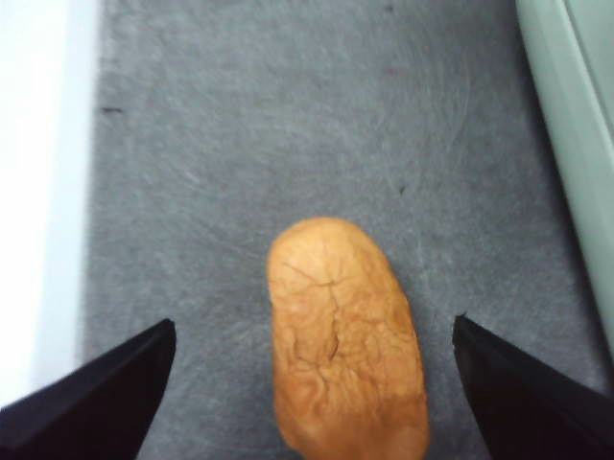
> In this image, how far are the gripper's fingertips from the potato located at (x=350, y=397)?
2.8 centimetres.
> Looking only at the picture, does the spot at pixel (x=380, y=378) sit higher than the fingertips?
No.
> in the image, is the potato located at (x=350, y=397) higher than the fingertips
No.
